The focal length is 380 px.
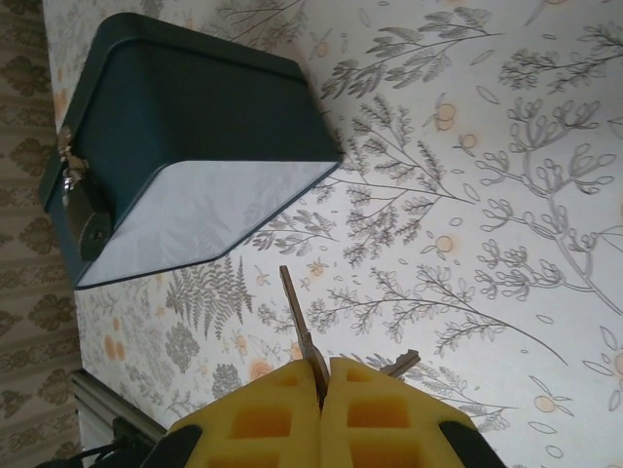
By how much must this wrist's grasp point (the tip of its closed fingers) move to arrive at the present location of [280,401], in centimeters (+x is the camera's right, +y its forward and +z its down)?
(-0.8, -2.2, -0.4)

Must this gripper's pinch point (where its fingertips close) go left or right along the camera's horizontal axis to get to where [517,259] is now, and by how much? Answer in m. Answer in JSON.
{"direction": "right", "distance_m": 0.097}

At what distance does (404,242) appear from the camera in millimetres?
222

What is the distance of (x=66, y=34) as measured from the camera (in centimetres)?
55.7

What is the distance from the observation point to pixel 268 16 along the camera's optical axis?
278 mm

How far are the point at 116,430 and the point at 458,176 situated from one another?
605mm

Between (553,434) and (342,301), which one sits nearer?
(553,434)

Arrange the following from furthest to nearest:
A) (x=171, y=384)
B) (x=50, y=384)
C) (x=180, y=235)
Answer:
(x=50, y=384)
(x=171, y=384)
(x=180, y=235)

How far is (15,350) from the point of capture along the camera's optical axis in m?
0.65

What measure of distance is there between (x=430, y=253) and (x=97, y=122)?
186mm

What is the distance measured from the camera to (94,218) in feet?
0.59

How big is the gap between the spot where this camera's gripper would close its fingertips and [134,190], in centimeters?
12.6

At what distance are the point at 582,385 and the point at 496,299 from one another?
0.05 meters

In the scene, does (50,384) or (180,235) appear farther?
(50,384)

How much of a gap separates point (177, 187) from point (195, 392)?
0.990ft

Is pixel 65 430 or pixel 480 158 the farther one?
pixel 65 430

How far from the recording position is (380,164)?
0.749 ft

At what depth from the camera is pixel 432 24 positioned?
19.8cm

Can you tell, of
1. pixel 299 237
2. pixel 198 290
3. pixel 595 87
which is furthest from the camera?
pixel 198 290

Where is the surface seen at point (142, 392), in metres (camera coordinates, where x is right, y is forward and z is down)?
(-0.228, 0.499, 0.210)

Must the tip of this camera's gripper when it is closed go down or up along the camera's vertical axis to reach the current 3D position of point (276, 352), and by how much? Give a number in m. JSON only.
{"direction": "down", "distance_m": 0.060}

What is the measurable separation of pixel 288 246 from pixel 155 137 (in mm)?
145

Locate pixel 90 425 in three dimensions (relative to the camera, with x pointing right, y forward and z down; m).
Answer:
(-0.397, 0.665, 0.339)

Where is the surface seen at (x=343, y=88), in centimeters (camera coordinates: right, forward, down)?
(1.8, 24.0, -9.2)

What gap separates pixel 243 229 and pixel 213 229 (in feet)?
0.12

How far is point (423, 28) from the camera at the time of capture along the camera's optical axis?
20.2cm

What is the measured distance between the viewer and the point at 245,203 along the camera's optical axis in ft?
0.79
